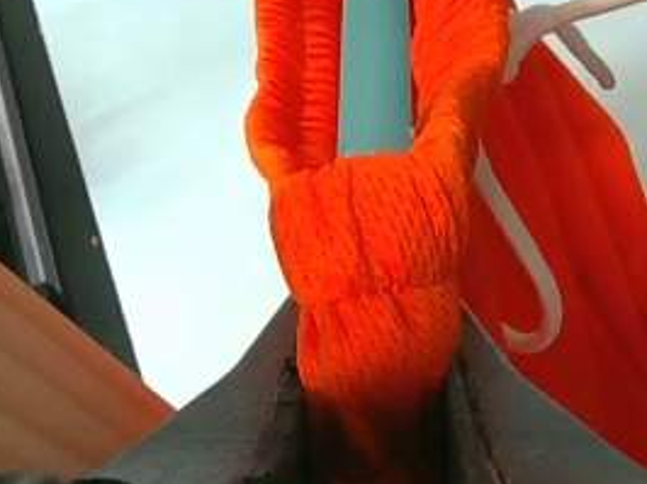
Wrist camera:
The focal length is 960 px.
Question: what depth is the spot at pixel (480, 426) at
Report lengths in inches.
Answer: Its depth is about 3.6 in.

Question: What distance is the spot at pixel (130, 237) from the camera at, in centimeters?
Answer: Approximately 59.7 cm.

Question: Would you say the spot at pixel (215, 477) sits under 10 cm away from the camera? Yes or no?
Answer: Yes

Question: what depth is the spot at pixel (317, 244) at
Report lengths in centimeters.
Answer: I'd estimate 11.2 cm.

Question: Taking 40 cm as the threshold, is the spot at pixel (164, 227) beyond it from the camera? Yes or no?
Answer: Yes

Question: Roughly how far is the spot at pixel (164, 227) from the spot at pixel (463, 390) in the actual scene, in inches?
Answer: Straight line: 19.8 in.

